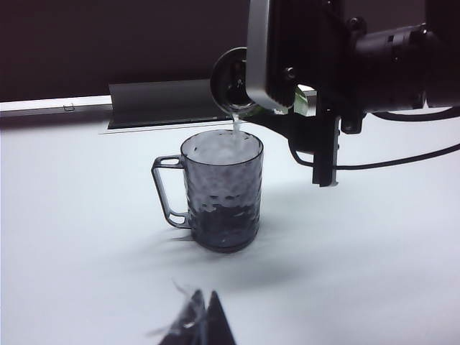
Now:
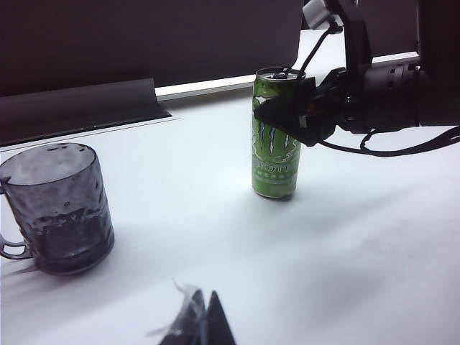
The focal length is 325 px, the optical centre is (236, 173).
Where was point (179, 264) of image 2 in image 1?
[322, 267]
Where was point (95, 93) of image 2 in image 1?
hidden
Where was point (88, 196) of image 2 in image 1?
[252, 184]
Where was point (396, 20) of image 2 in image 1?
out of view
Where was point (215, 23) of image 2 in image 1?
[363, 21]
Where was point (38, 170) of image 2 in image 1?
[206, 152]
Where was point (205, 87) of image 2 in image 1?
hidden
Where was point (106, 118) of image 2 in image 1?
hidden
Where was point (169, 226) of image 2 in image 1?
[308, 225]
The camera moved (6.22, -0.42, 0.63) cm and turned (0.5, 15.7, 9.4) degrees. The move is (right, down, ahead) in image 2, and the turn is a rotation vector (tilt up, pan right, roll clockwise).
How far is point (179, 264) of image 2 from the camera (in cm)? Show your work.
In image 1: (322, 267)
Lens distortion: small
With the camera's turn undone = (322, 267) rotated by (-0.5, -15.7, -9.4) degrees = (245, 259)
Disparity in x = 245 - 179 = 66 px
Pixels from centre = 245 - 236 = 9 px
Depth = (focal length * move right - pixels from centre * move ahead) / disparity = (325 * 6.22 - 9 * 0.63) / 66 = (2021.5 - 5.67) / 66 = 2015.83 / 66 = 30.5 cm
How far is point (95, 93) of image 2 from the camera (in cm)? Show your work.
In image 1: hidden, so can't triangulate
Estimated depth ~ 62.3 cm
